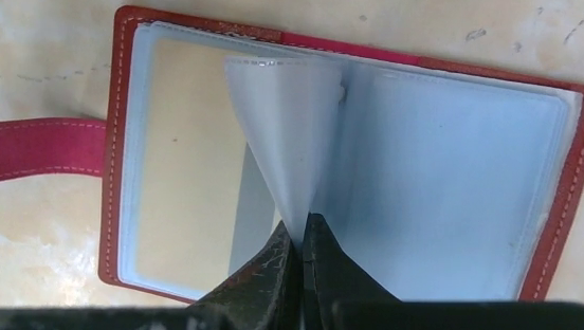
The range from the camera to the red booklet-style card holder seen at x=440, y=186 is 15 cm.
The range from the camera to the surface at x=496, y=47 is 14 cm.
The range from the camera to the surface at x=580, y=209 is 14 cm.
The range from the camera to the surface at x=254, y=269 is 10 cm.
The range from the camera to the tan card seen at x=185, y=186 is 17 cm.
